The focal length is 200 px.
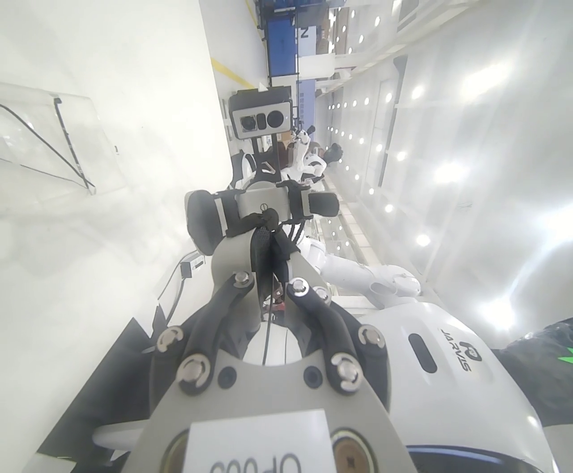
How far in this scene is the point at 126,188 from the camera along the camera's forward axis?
0.987 ft

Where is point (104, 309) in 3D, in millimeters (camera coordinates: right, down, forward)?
(-222, 97, 259)

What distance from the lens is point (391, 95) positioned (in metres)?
5.231

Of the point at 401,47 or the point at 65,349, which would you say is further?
the point at 401,47

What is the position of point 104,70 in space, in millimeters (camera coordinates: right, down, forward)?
(-232, -223, 271)

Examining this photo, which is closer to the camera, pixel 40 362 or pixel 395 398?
pixel 40 362

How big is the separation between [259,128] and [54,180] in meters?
0.223

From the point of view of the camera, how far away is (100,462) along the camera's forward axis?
0.530 meters

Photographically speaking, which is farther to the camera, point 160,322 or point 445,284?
point 445,284

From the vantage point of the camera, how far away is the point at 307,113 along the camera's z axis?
617.9 centimetres

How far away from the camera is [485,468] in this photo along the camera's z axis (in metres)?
0.280

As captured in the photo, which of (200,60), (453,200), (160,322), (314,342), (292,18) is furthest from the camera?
(292,18)

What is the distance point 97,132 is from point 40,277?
0.604 feet

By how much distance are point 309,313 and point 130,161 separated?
1.177 feet

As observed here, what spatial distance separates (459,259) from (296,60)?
19.590ft

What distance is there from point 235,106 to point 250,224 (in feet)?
0.483

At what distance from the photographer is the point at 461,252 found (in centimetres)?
372.6

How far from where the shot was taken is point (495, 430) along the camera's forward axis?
0.290m

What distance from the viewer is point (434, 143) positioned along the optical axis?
13.423 feet

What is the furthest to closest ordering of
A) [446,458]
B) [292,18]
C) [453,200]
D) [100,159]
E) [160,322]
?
[292,18]
[453,200]
[160,322]
[446,458]
[100,159]

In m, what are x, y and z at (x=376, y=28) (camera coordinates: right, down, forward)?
(2.564, -5.245, 5.090)

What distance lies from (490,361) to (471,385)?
0.071 meters

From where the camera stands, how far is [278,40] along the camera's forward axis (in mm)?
4928
